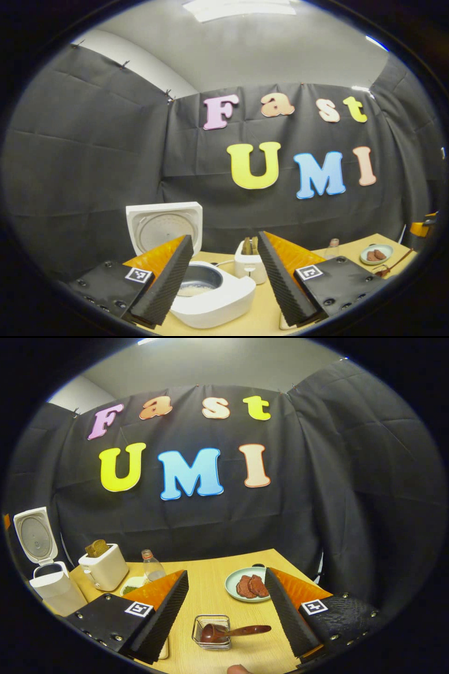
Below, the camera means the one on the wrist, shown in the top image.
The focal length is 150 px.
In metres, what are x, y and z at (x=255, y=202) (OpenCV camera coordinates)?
(0.196, 0.249, 0.902)

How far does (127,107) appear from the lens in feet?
2.734

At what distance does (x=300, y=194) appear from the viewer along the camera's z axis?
0.837 metres

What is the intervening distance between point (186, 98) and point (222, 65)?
1.679 meters

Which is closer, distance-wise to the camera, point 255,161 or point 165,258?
point 165,258

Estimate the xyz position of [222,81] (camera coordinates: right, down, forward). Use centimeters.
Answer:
(-3.6, -208.9, 269.6)

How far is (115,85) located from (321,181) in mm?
1604

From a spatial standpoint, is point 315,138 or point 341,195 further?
point 315,138

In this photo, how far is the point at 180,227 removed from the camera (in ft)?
1.500

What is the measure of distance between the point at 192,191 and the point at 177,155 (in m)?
0.353

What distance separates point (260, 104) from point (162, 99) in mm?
924

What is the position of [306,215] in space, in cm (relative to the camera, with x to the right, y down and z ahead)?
(51.0, 33.5, 79.0)

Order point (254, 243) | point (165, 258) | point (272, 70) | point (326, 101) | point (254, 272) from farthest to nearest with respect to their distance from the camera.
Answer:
point (272, 70), point (326, 101), point (254, 243), point (254, 272), point (165, 258)

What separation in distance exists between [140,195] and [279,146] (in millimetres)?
1011

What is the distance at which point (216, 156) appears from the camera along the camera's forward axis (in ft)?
3.424

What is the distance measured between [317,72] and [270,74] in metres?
0.937

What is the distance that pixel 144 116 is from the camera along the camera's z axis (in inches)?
39.57

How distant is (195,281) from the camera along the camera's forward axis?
42.3 cm

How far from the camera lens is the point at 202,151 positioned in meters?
1.087

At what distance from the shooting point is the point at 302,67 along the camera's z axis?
5.855 ft

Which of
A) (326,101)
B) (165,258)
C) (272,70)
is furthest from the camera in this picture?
(272,70)

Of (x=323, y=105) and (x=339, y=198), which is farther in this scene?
(x=323, y=105)

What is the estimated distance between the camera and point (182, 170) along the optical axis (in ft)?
3.561
